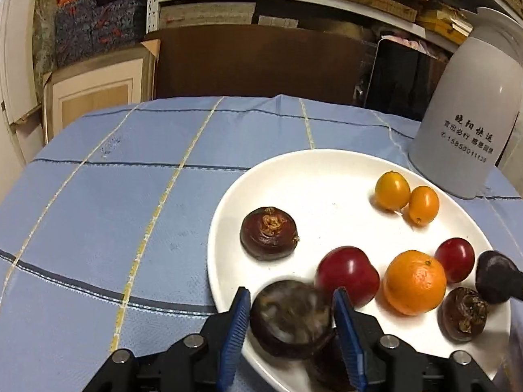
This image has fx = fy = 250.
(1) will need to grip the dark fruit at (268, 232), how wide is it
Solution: 1.6 inches
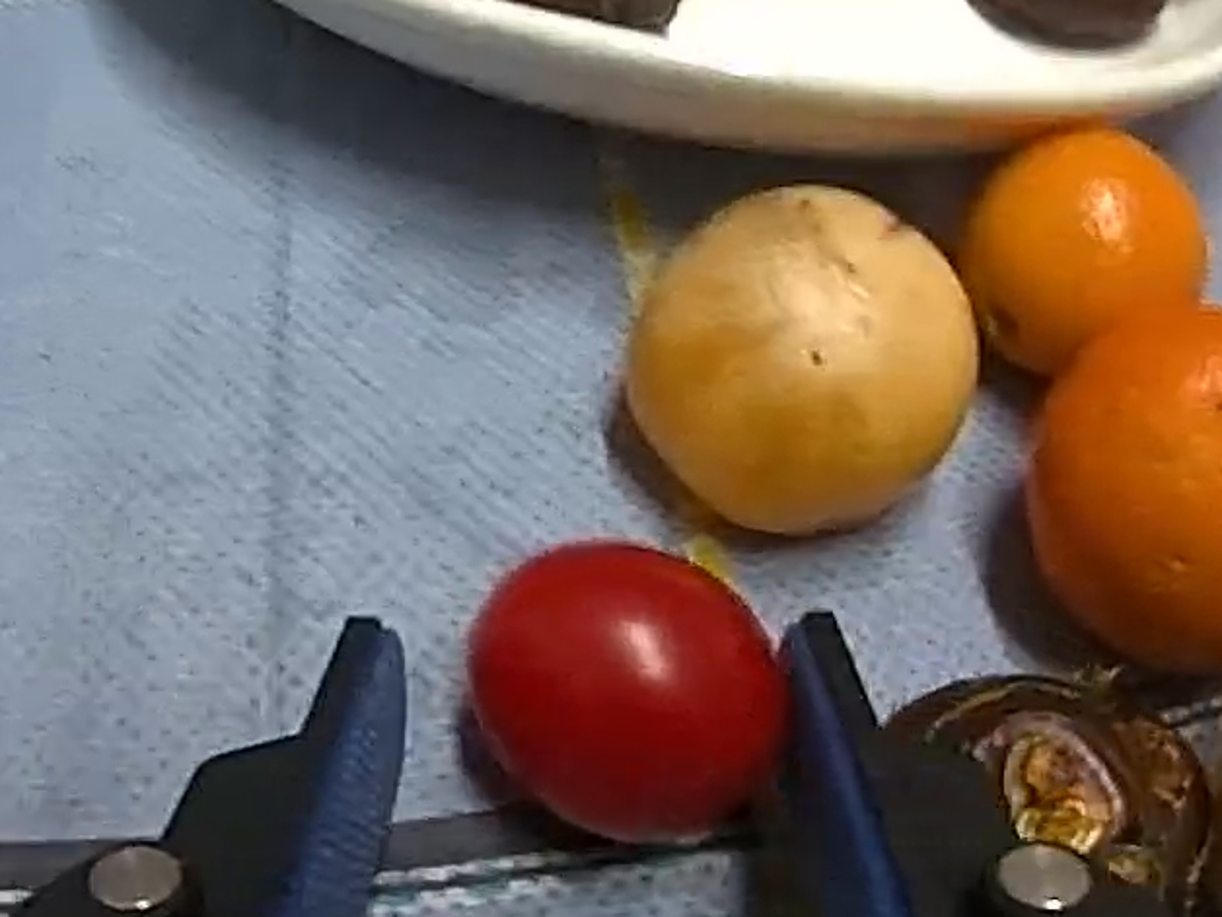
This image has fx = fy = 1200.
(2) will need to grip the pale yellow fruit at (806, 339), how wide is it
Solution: 1.6 inches
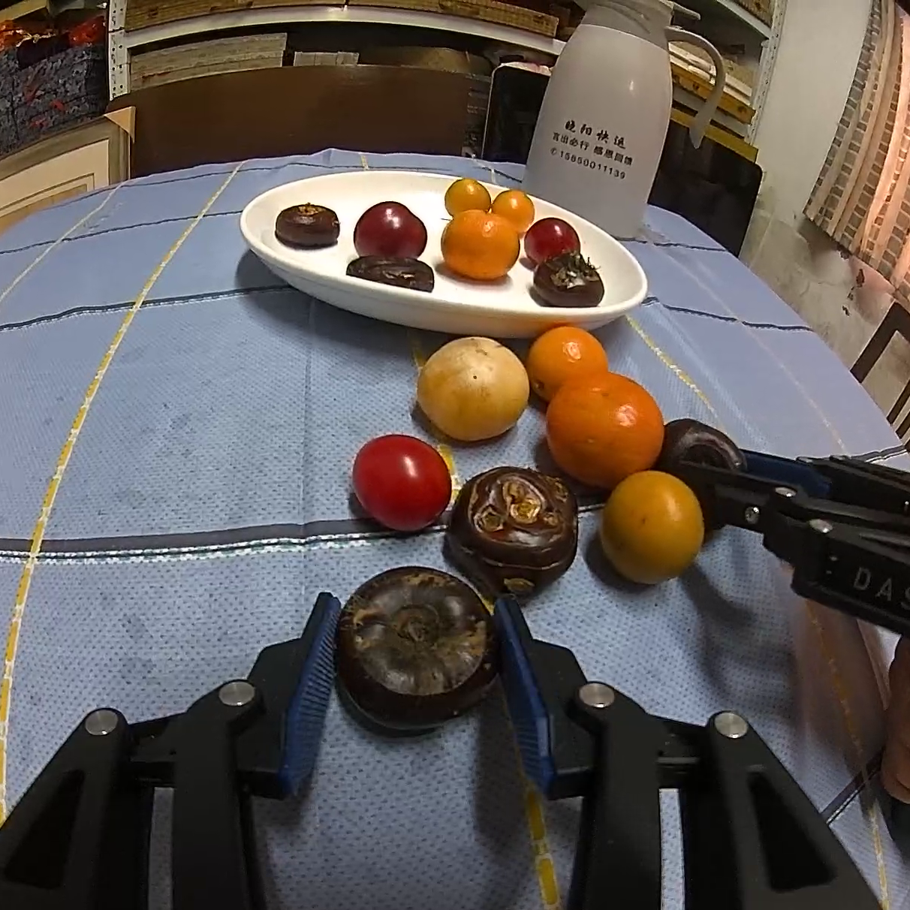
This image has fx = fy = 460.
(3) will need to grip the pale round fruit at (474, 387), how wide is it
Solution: 1.6 inches
